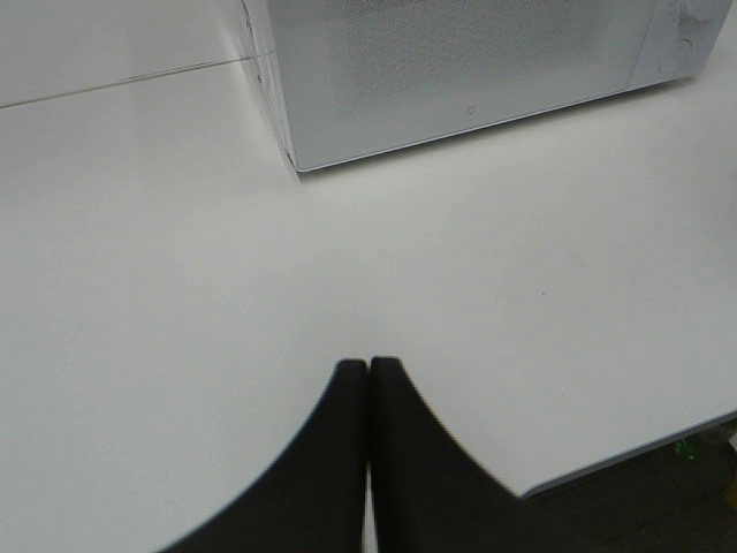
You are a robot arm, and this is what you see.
### Point column 136, row 115 is how far from the camera, in millimetres? A rough figure will do. Just the number.
630

### Which one is farther, camera-wise: point column 632, row 529 or point column 576, row 86?
point column 632, row 529

### Give the depth of point column 198, row 240 relative to the camera. I need it in millimetres. A rough figure will do. Just the number.
499

### From the camera's point of view, is point column 104, row 151 more than 400 millimetres away?
Yes.

### Report the depth value at point column 263, row 236. I need it in millimetres. A rough figure will do. Just the number.
498

### What depth would a depth sensor at the camera report for point column 86, row 198, in millimetres? A rough figure will do. Just the number.
542

